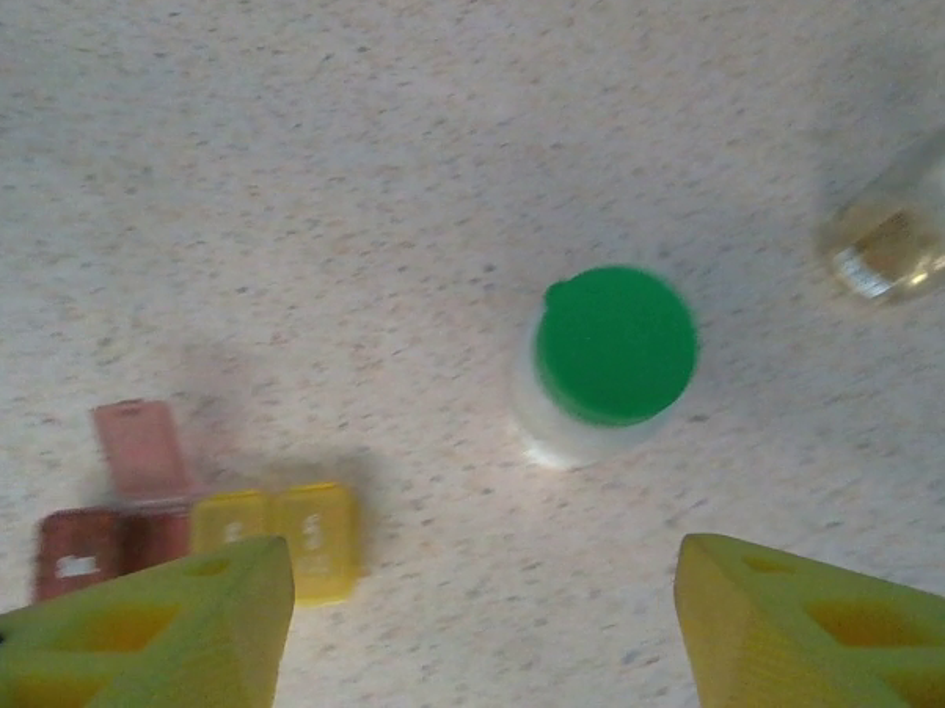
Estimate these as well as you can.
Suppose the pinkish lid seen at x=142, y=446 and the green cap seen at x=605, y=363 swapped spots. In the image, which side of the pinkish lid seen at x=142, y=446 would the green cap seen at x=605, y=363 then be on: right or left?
left

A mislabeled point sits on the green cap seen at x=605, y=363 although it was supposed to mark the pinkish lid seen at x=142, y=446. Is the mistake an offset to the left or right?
right

